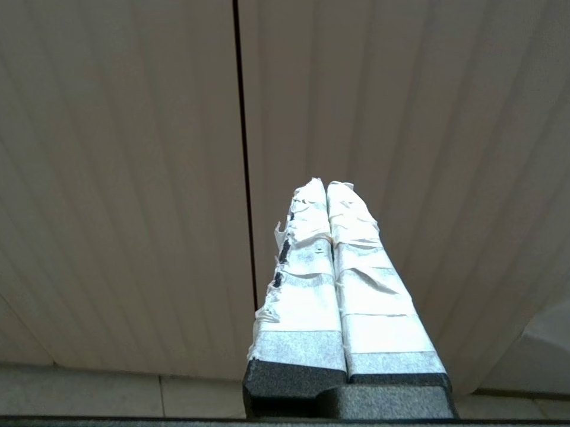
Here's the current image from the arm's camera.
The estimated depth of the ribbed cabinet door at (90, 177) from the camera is 430 mm.
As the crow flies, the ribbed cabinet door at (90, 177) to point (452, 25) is 386 mm.
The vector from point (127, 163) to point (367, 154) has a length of 251 mm.
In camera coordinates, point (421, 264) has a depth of 480 mm.
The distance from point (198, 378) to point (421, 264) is 518 mm.
